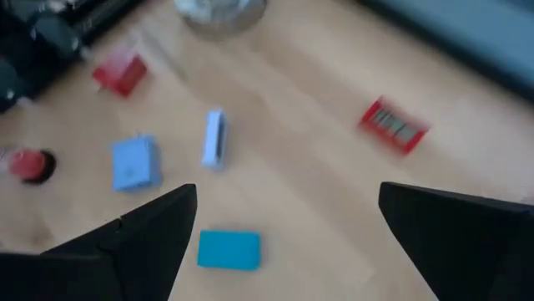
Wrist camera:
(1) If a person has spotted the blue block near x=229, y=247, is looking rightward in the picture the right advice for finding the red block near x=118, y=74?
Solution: no
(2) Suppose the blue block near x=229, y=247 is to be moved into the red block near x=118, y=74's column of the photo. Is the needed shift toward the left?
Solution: yes
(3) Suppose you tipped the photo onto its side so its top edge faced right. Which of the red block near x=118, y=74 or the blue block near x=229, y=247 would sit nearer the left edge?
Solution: the blue block
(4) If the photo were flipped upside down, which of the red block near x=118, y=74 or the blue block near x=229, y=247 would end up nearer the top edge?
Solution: the blue block
